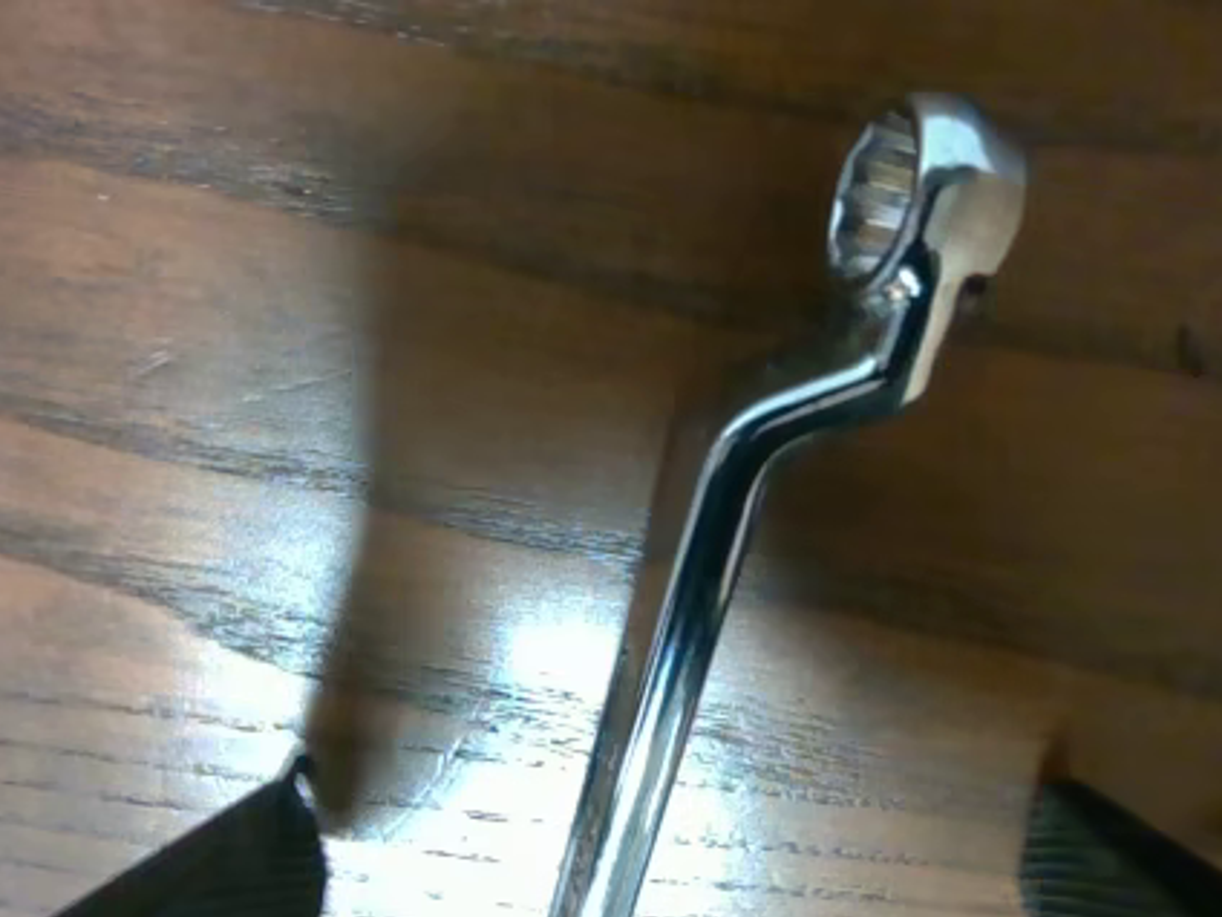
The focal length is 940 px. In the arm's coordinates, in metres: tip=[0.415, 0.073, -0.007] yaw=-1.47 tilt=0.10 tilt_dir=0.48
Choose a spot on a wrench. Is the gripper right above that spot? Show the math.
Wrench: at (935, 171)
Spot straight below the gripper: (666, 827)
Error right in the picture ≈ 0.019 m
Error up in the picture ≈ 0.065 m
Picture right, in the arm's axes = (cos(yaw), sin(yaw)) = (cos(-1.47), sin(-1.47)) = (0.101, -0.995)
Picture up, in the arm's axes = (-sin(yaw), cos(yaw)) = (0.995, 0.101)
Move = error right · picture right + error up · picture up = 0.019 · (0.101, -0.995) + 0.065 · (0.995, 0.101) = (0.067, -0.012) m
Target = tip + move = (0.415, 0.073) + (0.067, -0.012) = (0.482, 0.061) m
Length of the move = √(0.067² + (-0.012)²) = 0.068 m
Lined up (within 0.02 m)? 0.068 ≥ 0.02, so no
